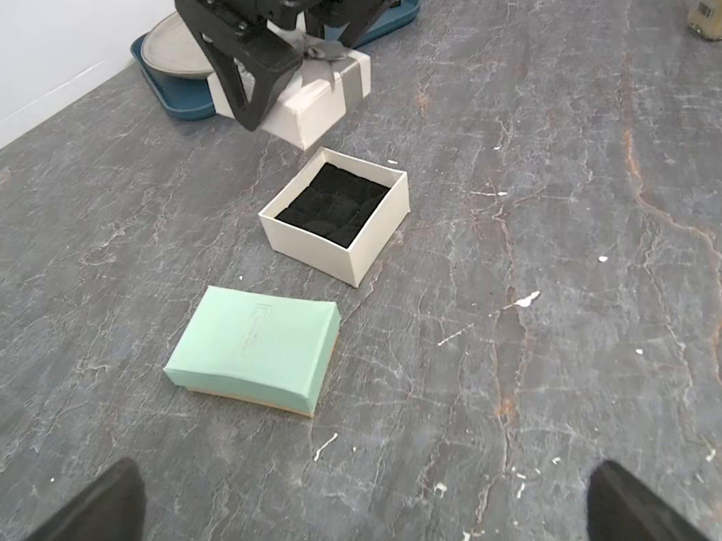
- tcp to the white box at [347, 264] along the approach axis, how far
- 17.7 centimetres
- Could you tell me how far to the left or right the white box at [347, 264] is from the fingers?
- left: 1.3 centimetres
